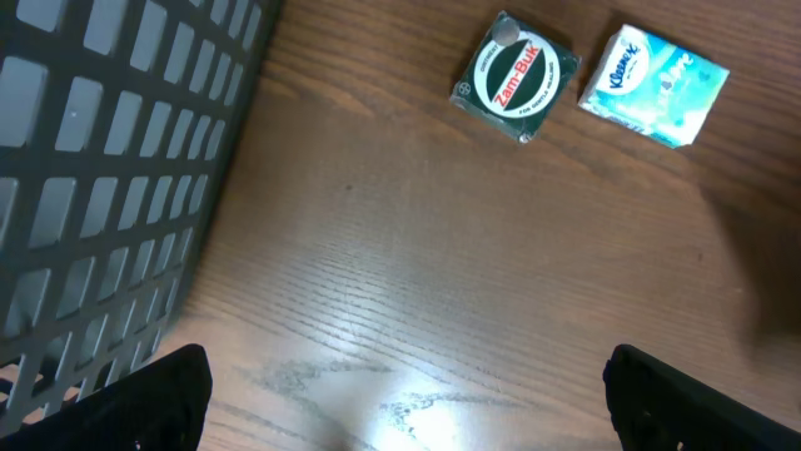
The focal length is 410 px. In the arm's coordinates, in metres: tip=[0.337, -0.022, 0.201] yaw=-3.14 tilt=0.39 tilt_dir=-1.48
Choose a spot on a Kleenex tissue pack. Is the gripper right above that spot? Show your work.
Kleenex tissue pack: pixel (655, 85)
Going straight down, the gripper lands at: (412, 253)
Error right in the picture: about 0.154 m
Error up in the picture: about 0.116 m
Picture right, in the arm's axes = (cos(yaw), sin(yaw)) = (cos(-3.14), sin(-3.14)) = (-1.000, -0.002)
Picture up, in the arm's axes = (-sin(yaw), cos(yaw)) = (0.002, -1.000)
Move = error right * picture right + error up * picture up = 0.154 * (-1.000, -0.002) + 0.116 * (0.002, -1.000) = (-0.154, -0.116) m
New position = tip + move = (0.337, -0.022) + (-0.154, -0.116) = (0.183, -0.138) m
Length of the move = sqrt((-0.154)^2 + (-0.116)^2) = 0.193 m
Lined up (within 0.02 m)? 0.193 >= 0.02, so no
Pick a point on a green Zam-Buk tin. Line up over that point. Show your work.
Green Zam-Buk tin: pixel (521, 69)
Going straight down, the gripper lands at: (412, 253)
Error right in the picture: about 0.070 m
Error up in the picture: about 0.126 m
Picture right, in the arm's axes = (cos(yaw), sin(yaw)) = (cos(-3.14), sin(-3.14)) = (-1.000, -0.002)
Picture up, in the arm's axes = (-sin(yaw), cos(yaw)) = (0.002, -1.000)
Move = error right * picture right + error up * picture up = 0.070 * (-1.000, -0.002) + 0.126 * (0.002, -1.000) = (-0.070, -0.126) m
New position = tip + move = (0.337, -0.022) + (-0.070, -0.126) = (0.267, -0.148) m
Length of the move = sqrt((-0.070)^2 + (-0.126)^2) = 0.144 m
Lined up to begin with (within 0.02 m)? 0.144 >= 0.02, so no
